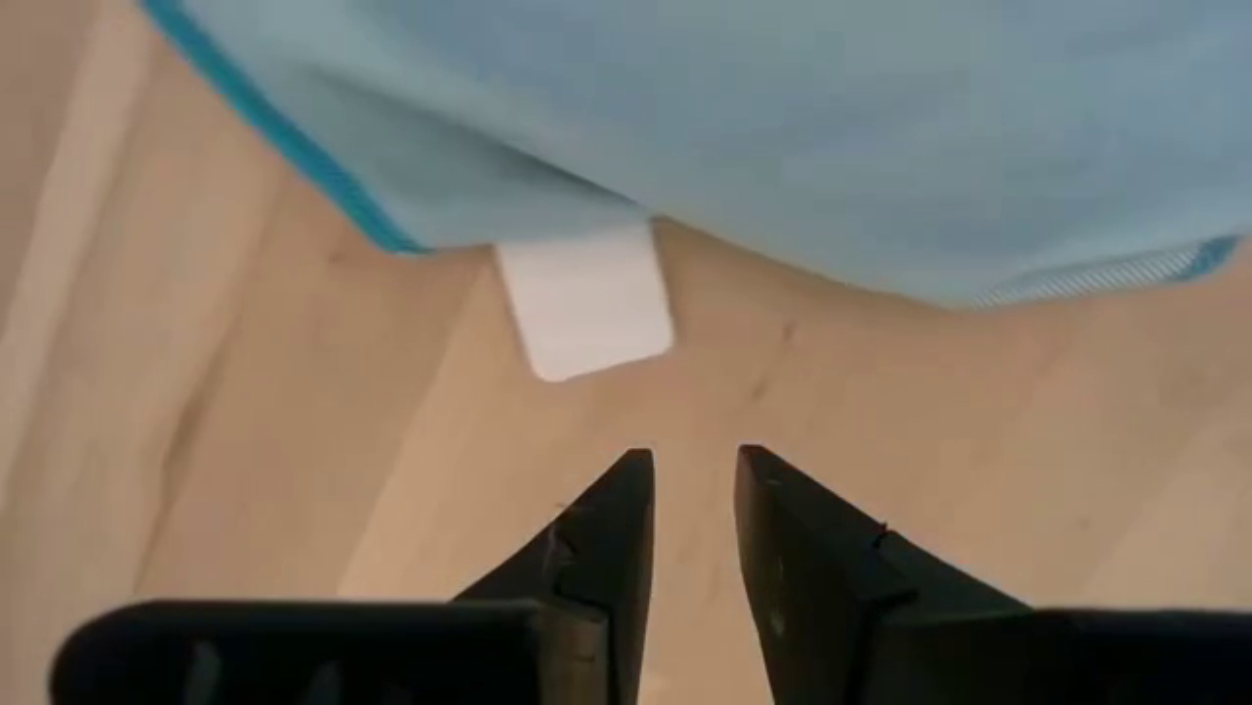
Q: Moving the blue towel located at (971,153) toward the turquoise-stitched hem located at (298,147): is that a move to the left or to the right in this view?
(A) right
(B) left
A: B
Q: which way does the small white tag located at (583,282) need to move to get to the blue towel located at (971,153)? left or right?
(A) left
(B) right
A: B
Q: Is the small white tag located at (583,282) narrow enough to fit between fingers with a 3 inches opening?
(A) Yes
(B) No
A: A
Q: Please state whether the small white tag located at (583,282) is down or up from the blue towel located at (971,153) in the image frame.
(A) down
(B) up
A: A
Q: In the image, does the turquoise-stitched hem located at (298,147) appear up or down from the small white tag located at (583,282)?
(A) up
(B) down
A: A
